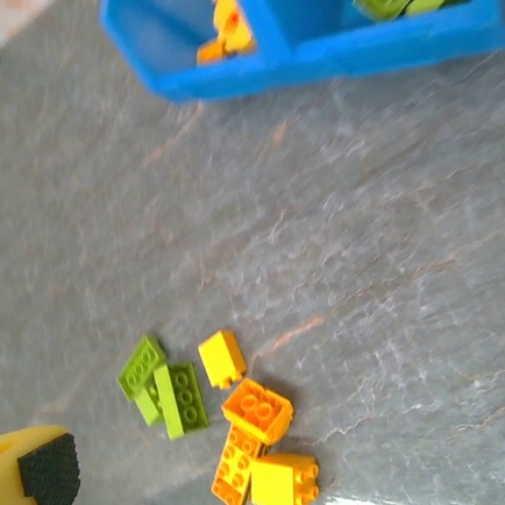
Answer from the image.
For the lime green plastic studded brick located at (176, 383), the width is 36 mm.
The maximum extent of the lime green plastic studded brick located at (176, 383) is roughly 62 mm.
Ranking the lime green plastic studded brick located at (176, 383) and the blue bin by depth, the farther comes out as the lime green plastic studded brick.
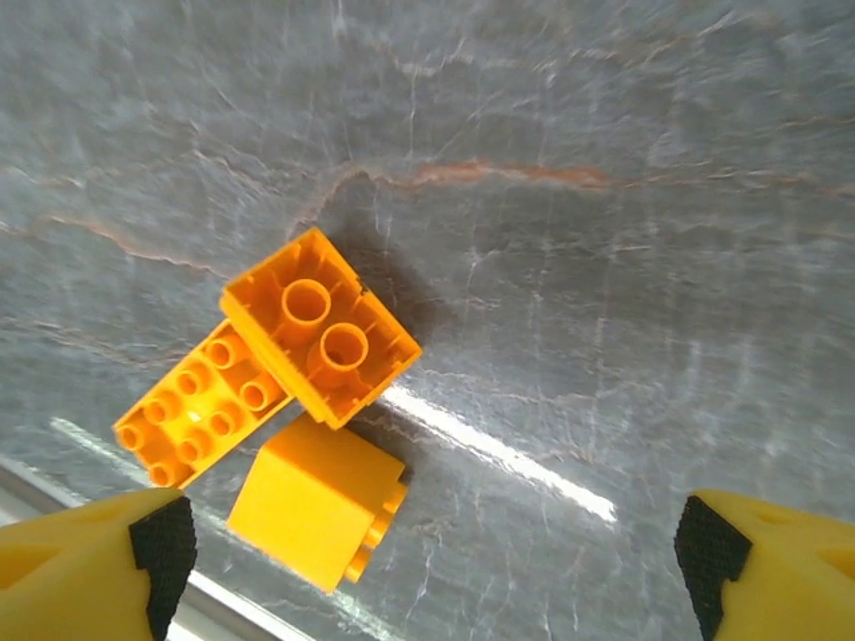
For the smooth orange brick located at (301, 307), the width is 47 mm.
